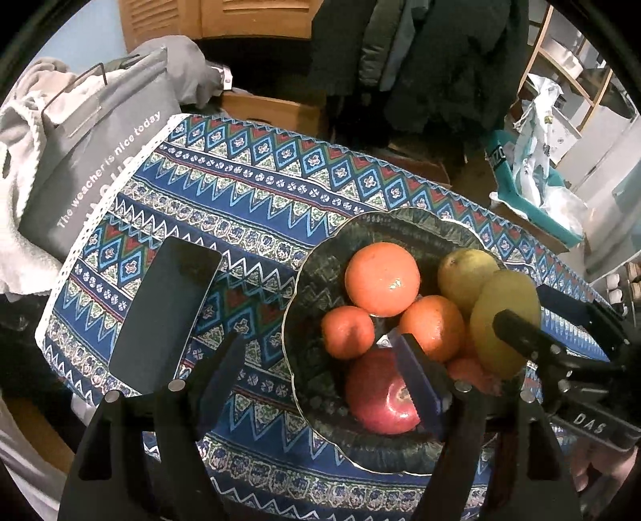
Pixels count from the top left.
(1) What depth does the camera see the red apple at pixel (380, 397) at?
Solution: ~0.151 metres
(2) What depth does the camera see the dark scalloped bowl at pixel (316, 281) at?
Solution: ~0.232 metres
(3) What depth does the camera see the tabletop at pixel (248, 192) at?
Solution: ~0.263 metres
